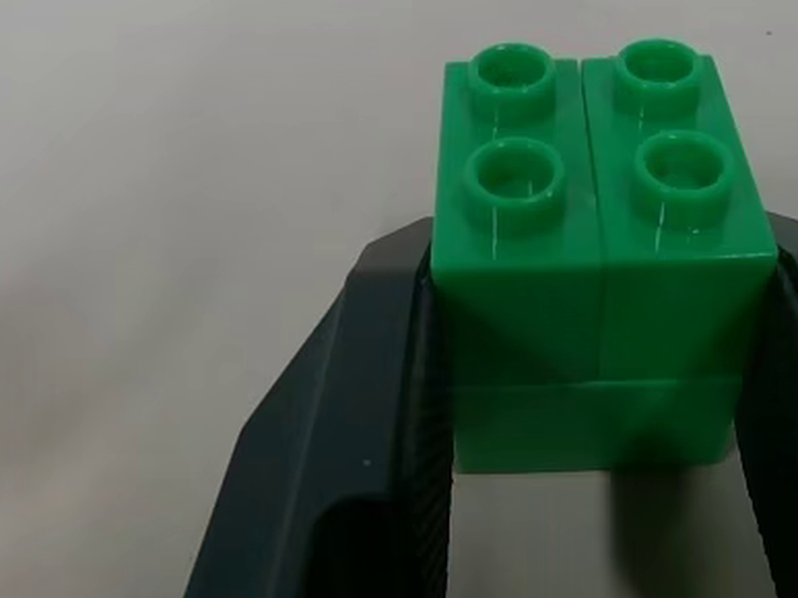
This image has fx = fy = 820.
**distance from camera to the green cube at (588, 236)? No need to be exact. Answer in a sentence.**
Seen from the camera, the green cube at (588, 236) lies at a depth of 3 inches.

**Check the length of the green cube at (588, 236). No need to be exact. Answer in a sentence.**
Tip to tip, the green cube at (588, 236) measures about 2 inches.

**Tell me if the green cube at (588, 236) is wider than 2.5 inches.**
no

